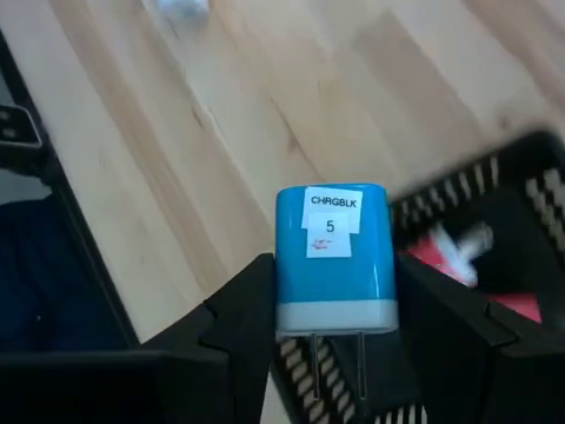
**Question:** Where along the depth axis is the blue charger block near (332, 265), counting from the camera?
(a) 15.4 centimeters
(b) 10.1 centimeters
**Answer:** (b)

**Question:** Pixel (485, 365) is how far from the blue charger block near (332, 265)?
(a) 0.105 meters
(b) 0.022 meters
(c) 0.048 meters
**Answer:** (c)

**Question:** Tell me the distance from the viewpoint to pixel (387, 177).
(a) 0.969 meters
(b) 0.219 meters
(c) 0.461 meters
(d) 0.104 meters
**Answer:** (b)

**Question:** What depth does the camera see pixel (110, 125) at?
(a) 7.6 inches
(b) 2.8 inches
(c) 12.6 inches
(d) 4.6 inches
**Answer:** (c)

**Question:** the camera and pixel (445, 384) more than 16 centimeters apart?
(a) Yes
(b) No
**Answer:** (b)

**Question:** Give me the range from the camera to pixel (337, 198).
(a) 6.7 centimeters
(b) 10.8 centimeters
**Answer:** (b)

